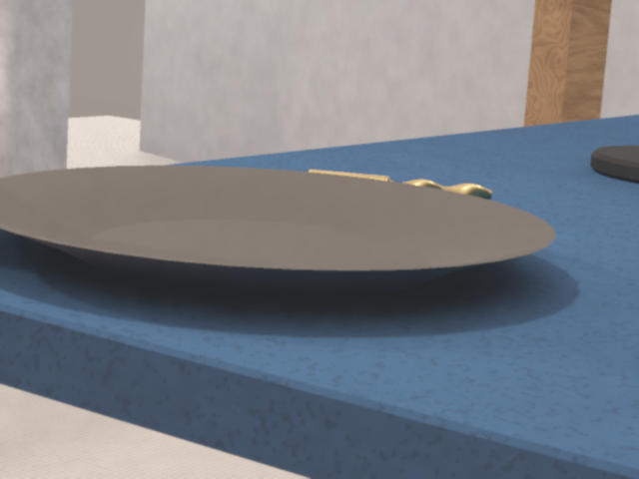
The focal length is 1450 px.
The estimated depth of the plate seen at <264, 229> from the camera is 682 millimeters.
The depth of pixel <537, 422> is 422 millimeters.
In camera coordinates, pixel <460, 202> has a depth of 700 millimeters.
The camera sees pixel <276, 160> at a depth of 962 millimeters.
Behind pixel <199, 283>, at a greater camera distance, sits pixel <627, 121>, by 879 millimeters.
